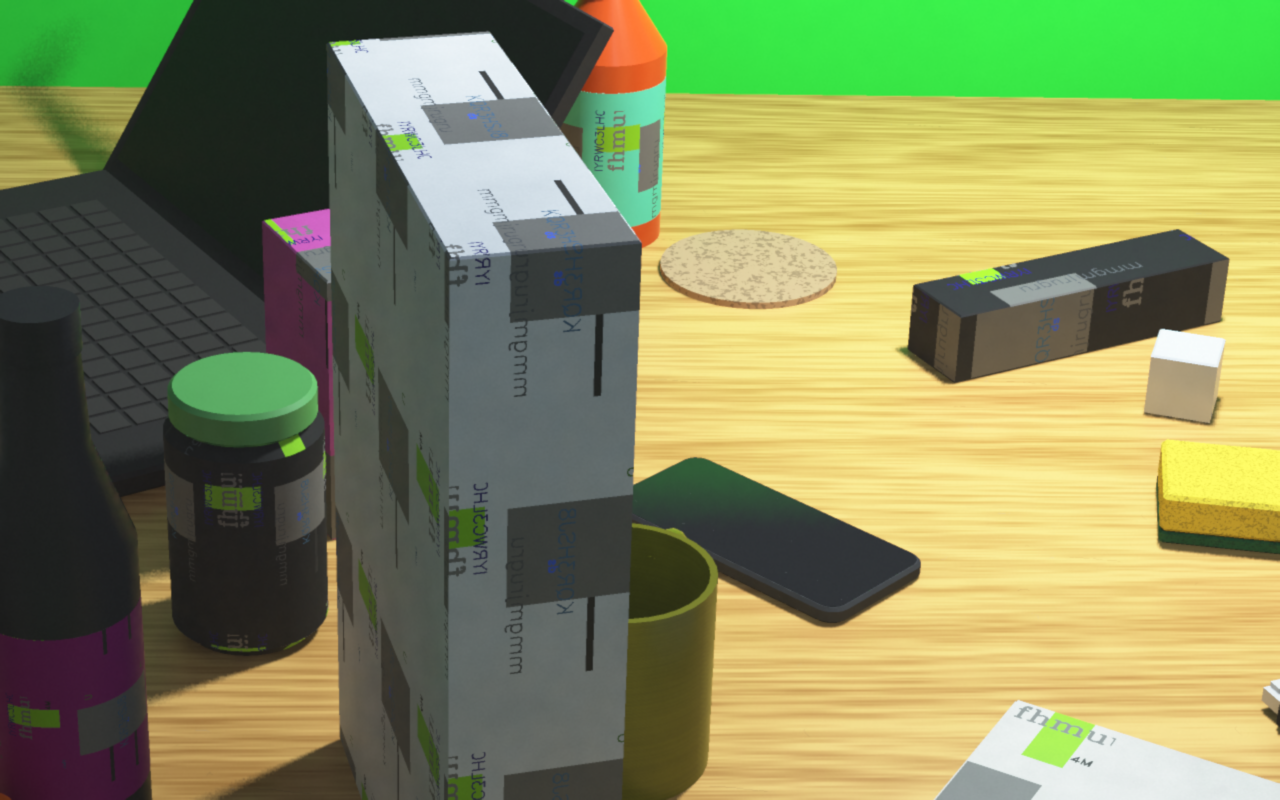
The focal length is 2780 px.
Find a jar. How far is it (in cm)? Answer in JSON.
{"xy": [246, 503], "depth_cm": 114.2}
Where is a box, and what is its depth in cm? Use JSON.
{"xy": [1066, 304], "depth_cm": 145.1}
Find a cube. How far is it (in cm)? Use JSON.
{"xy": [1184, 376], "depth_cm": 139.7}
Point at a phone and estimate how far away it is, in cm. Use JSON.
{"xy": [774, 540], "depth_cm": 126.9}
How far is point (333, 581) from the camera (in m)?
1.24
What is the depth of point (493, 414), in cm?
85.8
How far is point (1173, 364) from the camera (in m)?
1.40
